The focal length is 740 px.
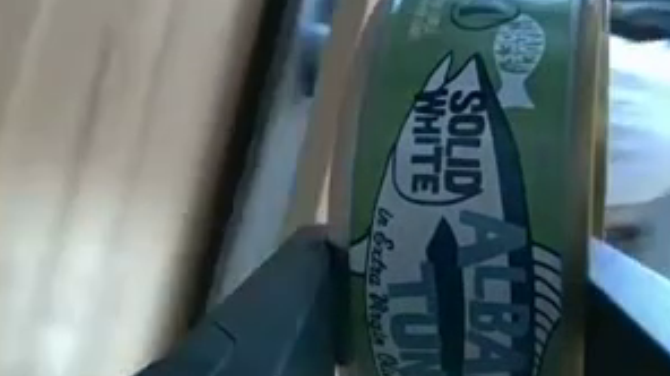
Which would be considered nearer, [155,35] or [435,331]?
[435,331]

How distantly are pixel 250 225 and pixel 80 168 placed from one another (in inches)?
6.26

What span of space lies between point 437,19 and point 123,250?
341 millimetres

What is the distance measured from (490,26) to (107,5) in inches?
11.54

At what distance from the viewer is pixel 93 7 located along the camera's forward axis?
33.9 cm

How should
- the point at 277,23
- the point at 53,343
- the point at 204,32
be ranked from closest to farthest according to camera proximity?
the point at 53,343, the point at 204,32, the point at 277,23

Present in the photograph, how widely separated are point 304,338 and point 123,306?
360 mm

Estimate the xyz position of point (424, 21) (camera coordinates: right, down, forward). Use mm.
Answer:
(11, -21, 93)

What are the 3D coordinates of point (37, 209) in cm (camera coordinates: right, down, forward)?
(-13.0, 0.9, 33.4)

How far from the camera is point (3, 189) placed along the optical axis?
1.028ft

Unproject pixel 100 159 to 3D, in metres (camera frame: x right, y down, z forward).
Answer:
(-0.114, -0.014, 0.369)

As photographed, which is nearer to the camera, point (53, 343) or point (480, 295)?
point (480, 295)

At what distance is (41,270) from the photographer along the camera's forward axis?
1.138 feet

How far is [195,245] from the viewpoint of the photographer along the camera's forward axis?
1.557 ft

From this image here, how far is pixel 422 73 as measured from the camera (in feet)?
0.292

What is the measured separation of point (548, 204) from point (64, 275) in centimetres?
32.1

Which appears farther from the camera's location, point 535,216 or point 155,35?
point 155,35

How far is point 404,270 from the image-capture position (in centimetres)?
8.7

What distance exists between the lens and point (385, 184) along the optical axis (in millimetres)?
88

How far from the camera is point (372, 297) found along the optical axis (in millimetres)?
89

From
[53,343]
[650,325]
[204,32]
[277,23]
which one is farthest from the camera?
[277,23]

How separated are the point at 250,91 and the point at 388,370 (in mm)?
414

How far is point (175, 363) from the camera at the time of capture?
69 mm
